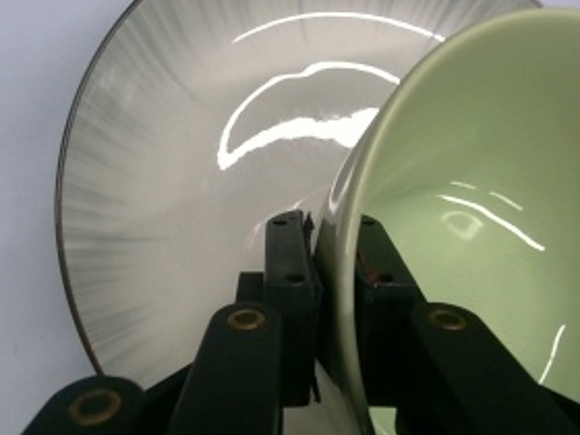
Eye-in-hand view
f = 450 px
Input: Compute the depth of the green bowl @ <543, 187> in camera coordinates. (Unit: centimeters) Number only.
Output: 16.0
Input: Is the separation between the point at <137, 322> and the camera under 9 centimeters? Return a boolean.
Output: False
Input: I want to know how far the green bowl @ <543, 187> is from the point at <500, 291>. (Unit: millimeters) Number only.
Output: 40
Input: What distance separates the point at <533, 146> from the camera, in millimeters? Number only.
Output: 147
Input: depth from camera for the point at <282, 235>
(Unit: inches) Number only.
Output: 3.8
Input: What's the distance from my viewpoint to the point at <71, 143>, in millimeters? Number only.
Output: 110
